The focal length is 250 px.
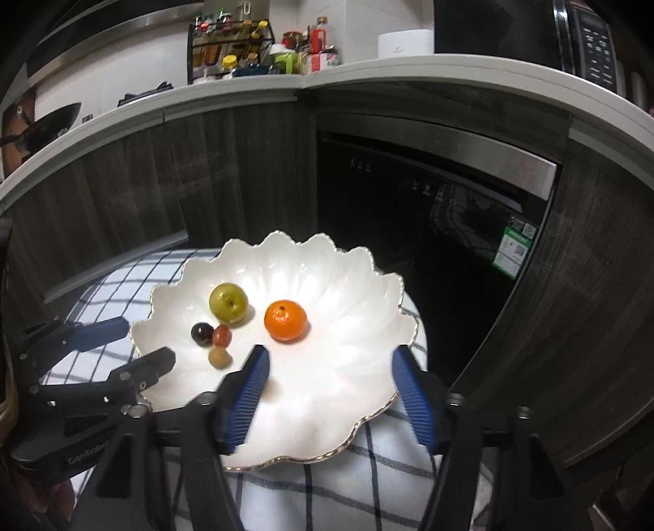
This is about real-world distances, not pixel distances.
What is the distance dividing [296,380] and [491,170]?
1.174 feet

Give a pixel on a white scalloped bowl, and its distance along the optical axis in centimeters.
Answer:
[368, 294], 27.7 centimeters

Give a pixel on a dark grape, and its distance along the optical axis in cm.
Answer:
(201,333), 25.1 cm

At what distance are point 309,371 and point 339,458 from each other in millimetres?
94

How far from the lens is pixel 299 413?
0.203 m

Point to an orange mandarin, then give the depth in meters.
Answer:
(285, 320), 0.257 meters

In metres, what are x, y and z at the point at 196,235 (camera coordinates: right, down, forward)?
(-0.384, -0.133, 0.641)

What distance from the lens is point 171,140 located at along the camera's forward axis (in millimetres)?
455

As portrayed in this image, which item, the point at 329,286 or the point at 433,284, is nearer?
the point at 329,286

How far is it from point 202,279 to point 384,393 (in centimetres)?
25.8

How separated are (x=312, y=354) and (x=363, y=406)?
0.094 metres

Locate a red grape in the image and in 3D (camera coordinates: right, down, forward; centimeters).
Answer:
(222, 335), at (-12.1, 6.0, 25.9)

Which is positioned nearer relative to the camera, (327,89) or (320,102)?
(327,89)

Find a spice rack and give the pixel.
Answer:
[229, 49]

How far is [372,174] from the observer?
19.42 inches

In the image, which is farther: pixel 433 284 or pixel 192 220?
pixel 192 220

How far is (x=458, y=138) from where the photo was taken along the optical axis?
290 mm

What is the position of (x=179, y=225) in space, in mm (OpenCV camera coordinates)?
(-417, -157, 596)

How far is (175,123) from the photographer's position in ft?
1.427

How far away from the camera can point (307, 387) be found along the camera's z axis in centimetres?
22.8

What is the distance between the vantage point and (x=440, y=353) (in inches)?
19.50

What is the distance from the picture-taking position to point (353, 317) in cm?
28.2

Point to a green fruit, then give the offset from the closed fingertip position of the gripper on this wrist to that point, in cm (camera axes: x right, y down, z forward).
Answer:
(228, 302), offset (-11.7, -1.3, 14.0)
